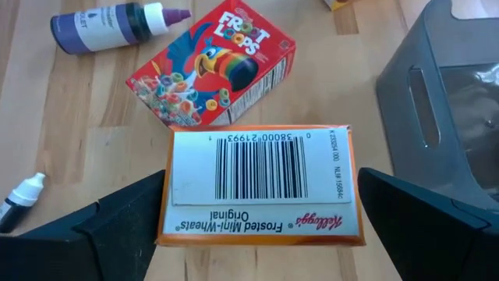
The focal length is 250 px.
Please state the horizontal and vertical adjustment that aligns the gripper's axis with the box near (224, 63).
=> left: 2.9 cm and up: 4.2 cm
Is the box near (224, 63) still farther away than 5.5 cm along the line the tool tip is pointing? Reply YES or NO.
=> YES
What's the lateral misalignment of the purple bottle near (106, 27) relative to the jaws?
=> left: 13.4 cm
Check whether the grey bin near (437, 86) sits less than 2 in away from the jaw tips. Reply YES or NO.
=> NO
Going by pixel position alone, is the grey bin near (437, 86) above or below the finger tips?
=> above
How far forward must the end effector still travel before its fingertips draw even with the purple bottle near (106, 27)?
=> around 14.3 cm
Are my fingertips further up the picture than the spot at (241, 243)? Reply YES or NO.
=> YES
